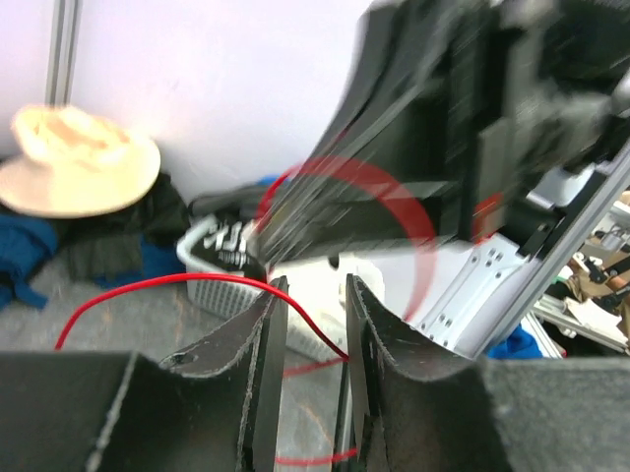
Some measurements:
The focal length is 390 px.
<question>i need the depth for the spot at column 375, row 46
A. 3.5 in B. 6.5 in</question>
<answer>B</answer>
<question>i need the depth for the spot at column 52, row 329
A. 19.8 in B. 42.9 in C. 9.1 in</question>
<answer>A</answer>
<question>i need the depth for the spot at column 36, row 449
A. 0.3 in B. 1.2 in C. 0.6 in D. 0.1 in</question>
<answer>B</answer>
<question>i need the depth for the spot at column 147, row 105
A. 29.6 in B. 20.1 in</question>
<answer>A</answer>
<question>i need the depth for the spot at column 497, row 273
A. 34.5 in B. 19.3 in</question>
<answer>B</answer>
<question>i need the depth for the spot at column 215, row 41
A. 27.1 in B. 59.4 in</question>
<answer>A</answer>
